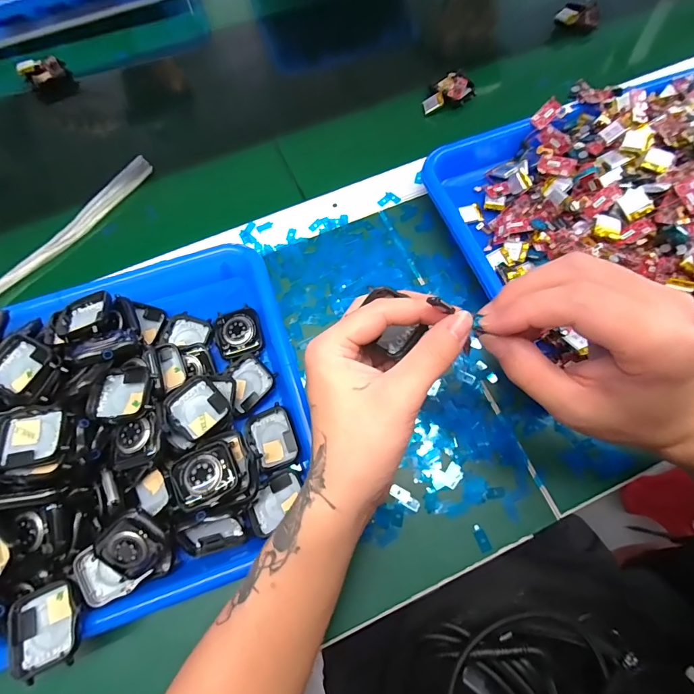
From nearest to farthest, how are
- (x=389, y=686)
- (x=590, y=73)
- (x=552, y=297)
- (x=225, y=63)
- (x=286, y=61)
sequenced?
1. (x=552, y=297)
2. (x=389, y=686)
3. (x=286, y=61)
4. (x=225, y=63)
5. (x=590, y=73)

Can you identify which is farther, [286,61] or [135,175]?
[286,61]

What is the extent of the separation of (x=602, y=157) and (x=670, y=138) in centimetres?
5.4

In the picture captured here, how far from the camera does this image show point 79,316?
0.312 meters

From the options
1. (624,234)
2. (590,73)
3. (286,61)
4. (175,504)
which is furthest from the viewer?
(590,73)

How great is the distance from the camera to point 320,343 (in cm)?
21.6

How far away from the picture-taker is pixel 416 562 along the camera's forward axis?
0.908ft

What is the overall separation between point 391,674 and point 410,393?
0.323 metres

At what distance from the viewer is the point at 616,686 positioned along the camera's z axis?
291 mm

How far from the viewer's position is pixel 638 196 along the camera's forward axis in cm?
31.3

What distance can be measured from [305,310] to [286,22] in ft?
1.721

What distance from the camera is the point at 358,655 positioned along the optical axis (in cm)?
38.7

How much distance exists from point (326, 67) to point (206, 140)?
536 millimetres

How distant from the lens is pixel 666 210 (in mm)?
305

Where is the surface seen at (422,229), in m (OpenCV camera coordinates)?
(0.072, -0.112, 0.371)

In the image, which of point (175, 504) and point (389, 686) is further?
point (389, 686)

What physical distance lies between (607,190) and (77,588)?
1.565 ft

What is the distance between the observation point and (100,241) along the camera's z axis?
0.505 metres

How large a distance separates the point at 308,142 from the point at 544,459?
47.3cm

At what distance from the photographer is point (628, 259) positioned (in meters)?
0.305

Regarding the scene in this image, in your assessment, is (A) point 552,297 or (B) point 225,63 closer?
(A) point 552,297

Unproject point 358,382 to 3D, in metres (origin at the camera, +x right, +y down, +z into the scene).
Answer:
(0.006, 0.019, 0.205)

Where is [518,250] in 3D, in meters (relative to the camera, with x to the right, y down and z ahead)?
(0.149, -0.084, 0.338)
